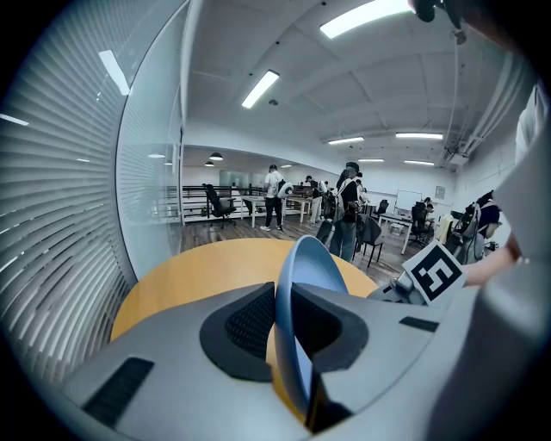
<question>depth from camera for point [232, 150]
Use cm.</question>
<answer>338.6 centimeters.</answer>
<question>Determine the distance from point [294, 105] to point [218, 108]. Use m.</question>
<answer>2.151 meters.</answer>
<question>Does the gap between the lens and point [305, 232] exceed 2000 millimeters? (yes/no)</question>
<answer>Yes.</answer>
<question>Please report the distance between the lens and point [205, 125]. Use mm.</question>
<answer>2738 millimeters.</answer>
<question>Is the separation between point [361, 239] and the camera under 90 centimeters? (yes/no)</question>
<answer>No.</answer>
